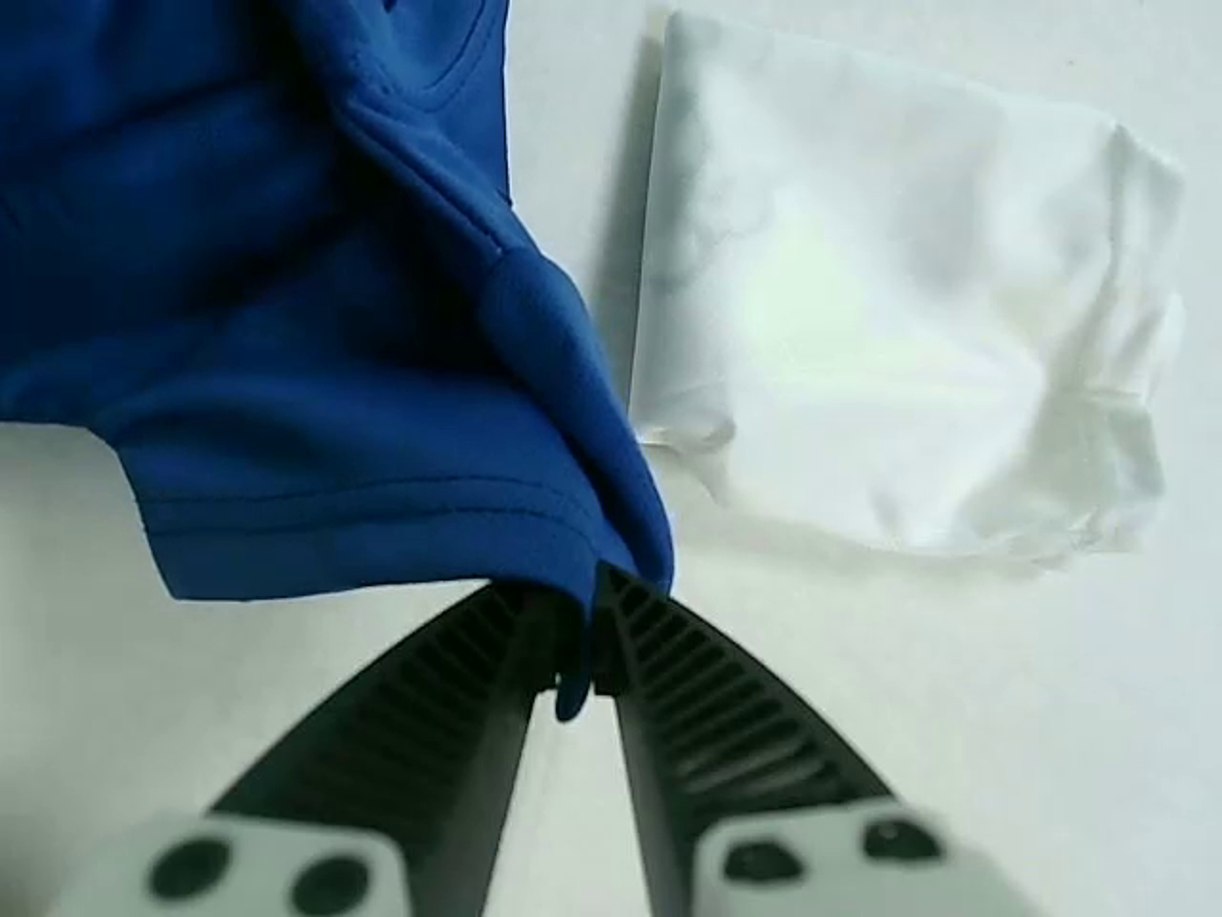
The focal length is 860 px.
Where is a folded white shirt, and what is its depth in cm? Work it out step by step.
Location: (898, 325)
Edges: (878, 549), (936, 75)
Size in pixels = sqrt((936 - 878)^2 + (549 - 75)^2) = 478 px
Actual size ≈ 13.2 cm
Depth = focal length * actual size / size in pixels = 860 * 13.2 / 478 = 23.7 cm
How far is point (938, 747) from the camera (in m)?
0.257
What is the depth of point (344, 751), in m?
0.090
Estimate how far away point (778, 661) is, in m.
0.243
